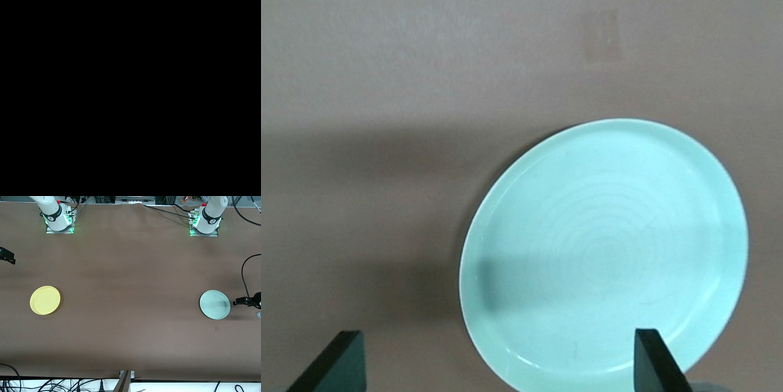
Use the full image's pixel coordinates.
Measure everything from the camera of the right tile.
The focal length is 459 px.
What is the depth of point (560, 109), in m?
0.27
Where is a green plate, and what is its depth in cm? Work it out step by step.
Position in the image: (604, 262)
Edge pixels: (471, 338), (734, 185)
Size in pixels = √((734 − 471)² + (338 − 185)²) = 304 px
Real size ≈ 18.5 cm
Depth = focal length × real size / size in pixels = 459 × 18.5 / 304 = 27.9 cm
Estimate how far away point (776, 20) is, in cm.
28.6
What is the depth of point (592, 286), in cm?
29.0
